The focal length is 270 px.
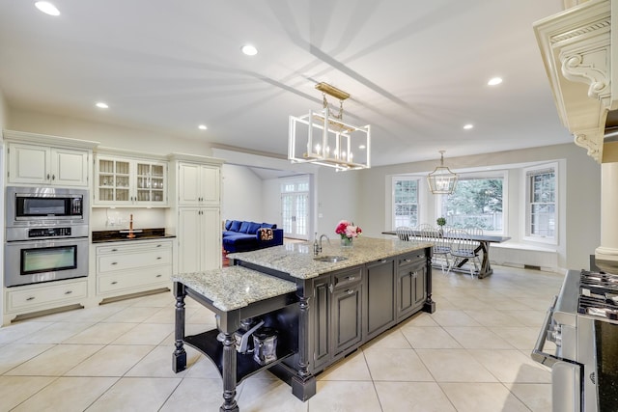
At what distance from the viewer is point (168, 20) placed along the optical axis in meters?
1.83

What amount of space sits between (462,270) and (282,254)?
4536 mm

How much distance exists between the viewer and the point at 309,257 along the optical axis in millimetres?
2598

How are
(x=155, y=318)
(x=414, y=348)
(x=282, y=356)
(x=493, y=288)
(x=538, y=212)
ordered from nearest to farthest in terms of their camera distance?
(x=282, y=356)
(x=414, y=348)
(x=155, y=318)
(x=493, y=288)
(x=538, y=212)

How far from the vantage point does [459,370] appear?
2.26 m

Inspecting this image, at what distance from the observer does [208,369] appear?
2.28 meters

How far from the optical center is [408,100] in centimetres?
315

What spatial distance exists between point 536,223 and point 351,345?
19.8ft

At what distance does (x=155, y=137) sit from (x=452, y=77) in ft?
14.6

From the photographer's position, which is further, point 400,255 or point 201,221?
point 201,221

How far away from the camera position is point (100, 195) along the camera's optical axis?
158 inches

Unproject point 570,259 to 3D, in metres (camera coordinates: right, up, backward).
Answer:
(5.02, -1.02, -5.18)

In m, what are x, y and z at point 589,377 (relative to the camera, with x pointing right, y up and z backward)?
(0.91, -0.56, -0.87)

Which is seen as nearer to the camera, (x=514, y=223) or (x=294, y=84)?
(x=294, y=84)

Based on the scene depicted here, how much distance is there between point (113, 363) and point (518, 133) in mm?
6198

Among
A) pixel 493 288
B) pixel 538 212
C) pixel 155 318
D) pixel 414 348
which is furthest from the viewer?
pixel 538 212

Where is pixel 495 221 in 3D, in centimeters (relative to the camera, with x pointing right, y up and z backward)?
(468, -39, -675)

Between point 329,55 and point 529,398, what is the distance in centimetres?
297

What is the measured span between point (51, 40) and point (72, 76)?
67cm

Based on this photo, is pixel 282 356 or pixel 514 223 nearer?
pixel 282 356

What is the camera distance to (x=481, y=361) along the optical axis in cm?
238

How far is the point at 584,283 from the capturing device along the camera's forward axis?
1584mm

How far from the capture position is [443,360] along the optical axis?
2.41 metres
